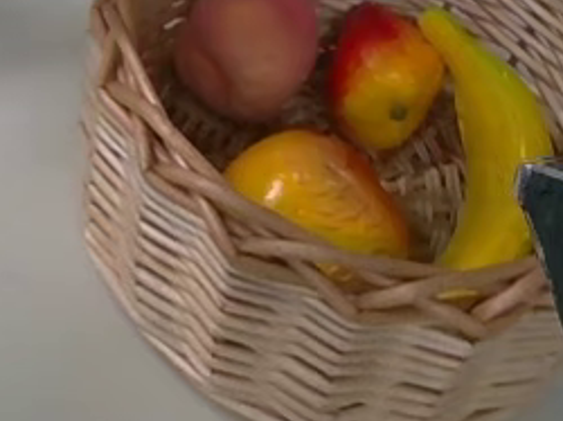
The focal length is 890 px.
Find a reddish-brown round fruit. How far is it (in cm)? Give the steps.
Pixel: (248, 46)
Opposite edges: (191, 2), (305, 82)
Apparent size = sqrt((305 - 191)^2 + (82 - 2)^2) = 139 px
True size: about 5.4 cm
Distance from the camera = focal length * true size / apparent size = 890 * 5.4 / 139 = 34.6 cm
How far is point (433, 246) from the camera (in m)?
0.34
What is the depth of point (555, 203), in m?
0.10
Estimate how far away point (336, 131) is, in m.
0.36
